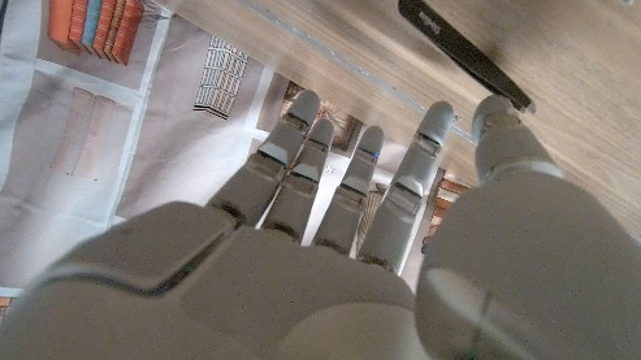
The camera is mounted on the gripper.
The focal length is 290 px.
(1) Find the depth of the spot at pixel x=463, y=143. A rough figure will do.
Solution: Around 29 cm
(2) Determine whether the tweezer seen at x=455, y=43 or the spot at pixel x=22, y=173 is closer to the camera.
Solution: The tweezer seen at x=455, y=43
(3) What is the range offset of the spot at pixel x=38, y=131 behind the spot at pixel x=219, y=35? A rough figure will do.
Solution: Around 7 cm
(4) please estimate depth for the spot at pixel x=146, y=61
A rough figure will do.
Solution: Around 52 cm
